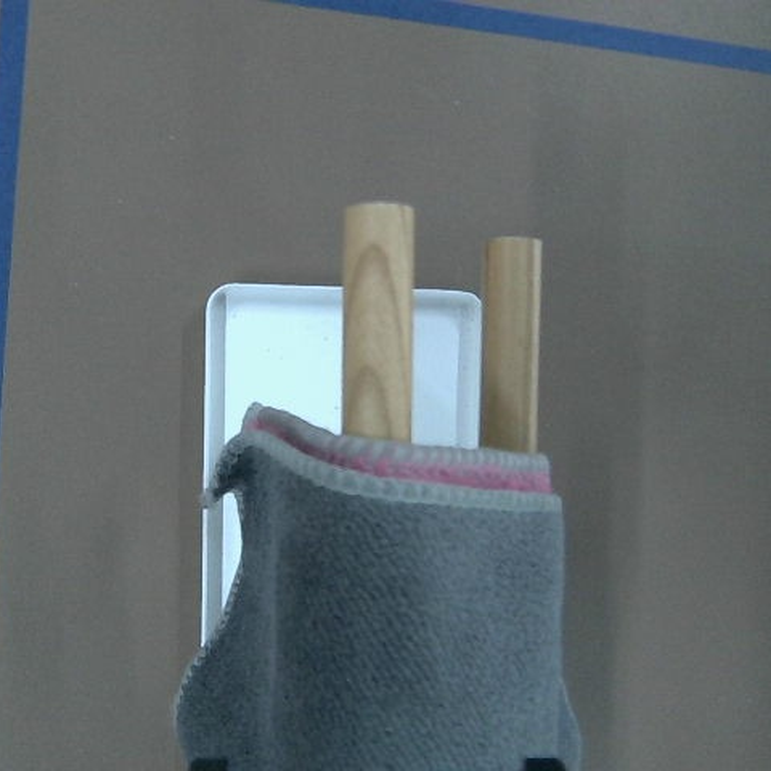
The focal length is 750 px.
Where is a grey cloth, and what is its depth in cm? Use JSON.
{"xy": [387, 635], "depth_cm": 14.8}
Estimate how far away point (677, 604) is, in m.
0.306
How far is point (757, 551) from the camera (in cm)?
31.1
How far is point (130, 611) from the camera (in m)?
0.273
